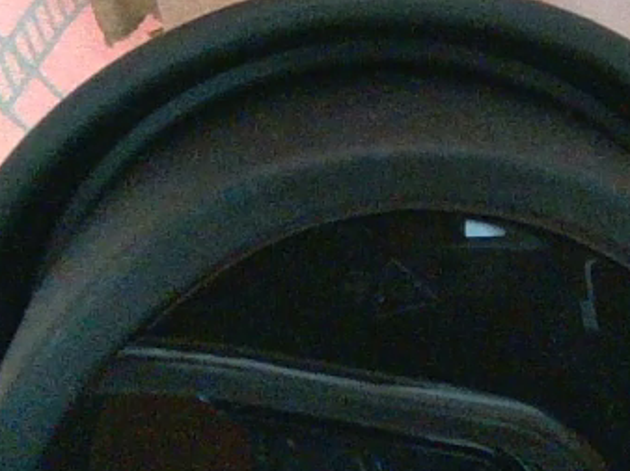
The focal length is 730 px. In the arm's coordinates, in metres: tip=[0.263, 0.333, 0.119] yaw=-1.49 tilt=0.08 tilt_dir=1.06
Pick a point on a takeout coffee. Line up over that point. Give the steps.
Takeout coffee: at (369, 309)
Where the gripper would land: (392, 419)
Error right in the picture ≈ -0.001 m
Error up in the picture ≈ 0.029 m
Picture right, in the arm's axes = (cos(yaw), sin(yaw)) = (cos(-1.49), sin(-1.49)) = (0.081, -0.997)
Picture up, in the arm's axes = (-sin(yaw), cos(yaw)) = (0.997, 0.081)
Move = error right × picture right + error up × picture up = -0.001 × (0.081, -0.997) + 0.029 × (0.997, 0.081) = (0.029, 0.003) m
Target = tip + move = (0.263, 0.333) + (0.029, 0.003) = (0.292, 0.336) m
Distance to move = √(0.029² + 0.003²) = 0.029 m
Lined up to begin with (within 0.02 m)? 0.029 ≥ 0.02, so no
